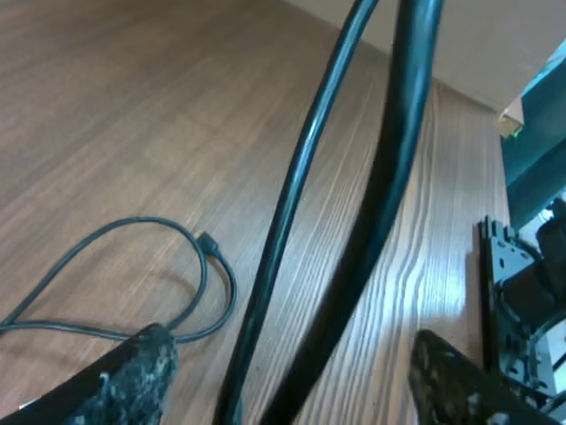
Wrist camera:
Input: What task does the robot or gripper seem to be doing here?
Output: It seems to be handling or moving a black cable over a wooden surface.
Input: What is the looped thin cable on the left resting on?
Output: The looped cable is resting on the brown wood-grain surface.
Input: Tell me how far the end effector's fingertips are from the small plug located at 205,244. (Unit: centimetres)
Output: 32.0 cm.
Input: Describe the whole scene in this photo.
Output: A brown wood-grain surface fills most of the view, with a thin dark cable curled in a loop on the left. Two thick black cable-like strands cross close to the camera, and two dark, speckled gripper fingers show at the bottom. On the right there is a black mechanical part with holes, with something teal behind it.
